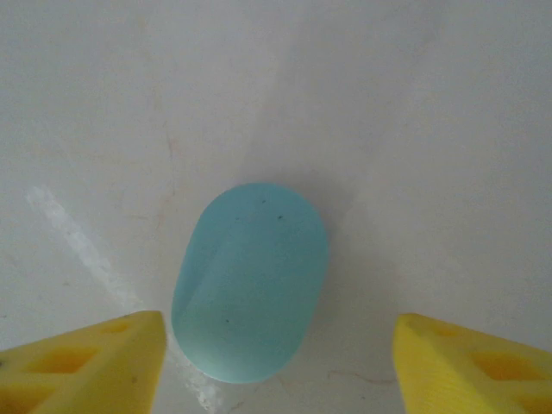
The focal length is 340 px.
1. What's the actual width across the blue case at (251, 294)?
roughly 4.3 centimetres
